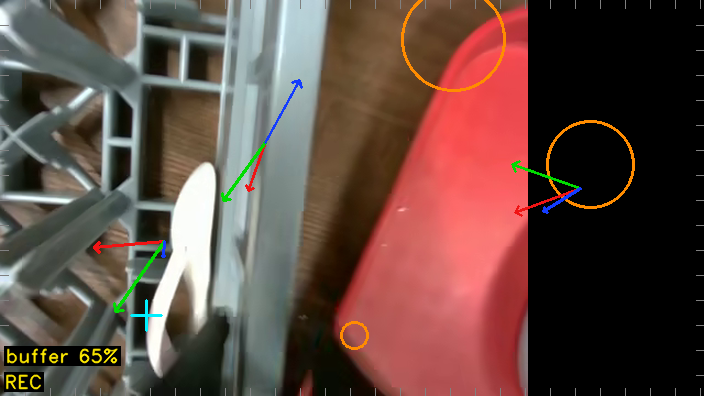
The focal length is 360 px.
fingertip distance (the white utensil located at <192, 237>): 44 mm
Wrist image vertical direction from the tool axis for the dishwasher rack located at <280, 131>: Up
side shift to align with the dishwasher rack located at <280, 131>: Right: 3 mm
